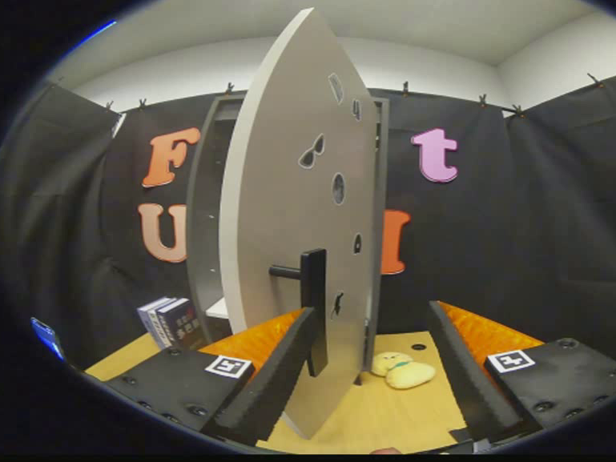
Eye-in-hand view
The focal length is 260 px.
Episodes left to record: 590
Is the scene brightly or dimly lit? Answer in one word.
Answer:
Brightly
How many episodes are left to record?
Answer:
There are 590 episodes left to record.
With point (400, 253) as zero, what's the depth of point (396, 23) (centimetres)?
Answer:
27.5 cm
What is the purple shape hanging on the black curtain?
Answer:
A letter t
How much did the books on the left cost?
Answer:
Can't tell from the photo
the spot at (403, 371) further from lens than point (187, 354)
Answer:
yes
